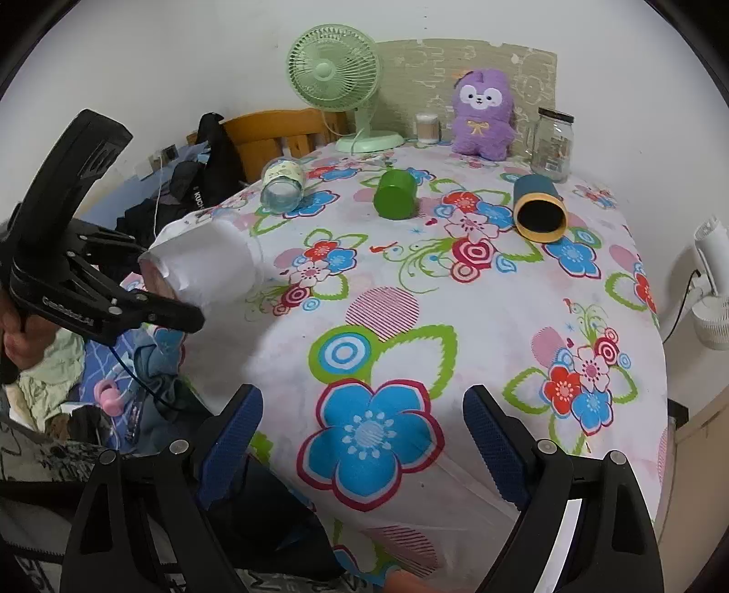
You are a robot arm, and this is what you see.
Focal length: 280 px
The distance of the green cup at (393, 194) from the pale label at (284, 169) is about 168 mm.
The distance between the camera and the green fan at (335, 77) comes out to 414 mm.
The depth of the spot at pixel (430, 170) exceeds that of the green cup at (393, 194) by 138 mm.
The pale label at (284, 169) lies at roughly 352 mm from the camera.
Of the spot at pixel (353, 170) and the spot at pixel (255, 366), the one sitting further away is the spot at pixel (353, 170).
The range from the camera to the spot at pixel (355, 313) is 234 mm.
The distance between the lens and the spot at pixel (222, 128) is 832 mm.
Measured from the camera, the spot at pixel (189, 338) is 237 mm away.
